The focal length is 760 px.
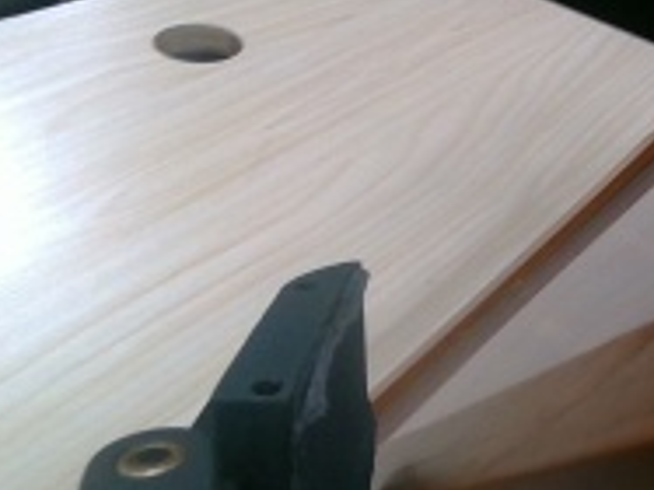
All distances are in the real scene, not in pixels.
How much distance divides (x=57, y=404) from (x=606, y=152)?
0.988 ft

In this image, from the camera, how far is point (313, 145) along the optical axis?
0.394 metres

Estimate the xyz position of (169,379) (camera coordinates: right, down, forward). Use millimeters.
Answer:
(-53, 47, 276)

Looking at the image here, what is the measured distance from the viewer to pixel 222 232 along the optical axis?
33.8 cm

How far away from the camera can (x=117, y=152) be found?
37.8cm

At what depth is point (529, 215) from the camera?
359 mm

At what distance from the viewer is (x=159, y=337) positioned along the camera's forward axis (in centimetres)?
29.0

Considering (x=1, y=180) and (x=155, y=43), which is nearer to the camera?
(x=1, y=180)

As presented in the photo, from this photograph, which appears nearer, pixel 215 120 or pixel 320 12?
pixel 215 120

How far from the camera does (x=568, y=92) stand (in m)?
0.458

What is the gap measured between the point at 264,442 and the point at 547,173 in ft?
1.115

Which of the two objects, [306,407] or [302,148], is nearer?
[306,407]

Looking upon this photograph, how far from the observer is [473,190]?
1.225 ft

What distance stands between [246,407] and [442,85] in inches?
15.73

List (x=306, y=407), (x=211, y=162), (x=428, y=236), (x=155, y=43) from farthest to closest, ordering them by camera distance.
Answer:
(x=155, y=43)
(x=211, y=162)
(x=428, y=236)
(x=306, y=407)

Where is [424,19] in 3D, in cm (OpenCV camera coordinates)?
(6.8, -15.4, 52.1)

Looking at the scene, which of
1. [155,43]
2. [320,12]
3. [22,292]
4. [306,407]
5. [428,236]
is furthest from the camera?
[320,12]

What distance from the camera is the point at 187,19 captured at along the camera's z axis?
19.30 inches

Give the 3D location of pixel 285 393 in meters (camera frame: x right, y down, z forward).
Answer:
(-0.004, 0.015, 0.077)

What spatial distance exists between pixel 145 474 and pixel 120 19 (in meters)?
0.454

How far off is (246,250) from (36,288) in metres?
0.079

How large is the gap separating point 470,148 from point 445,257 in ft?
0.302

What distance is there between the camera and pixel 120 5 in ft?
1.635
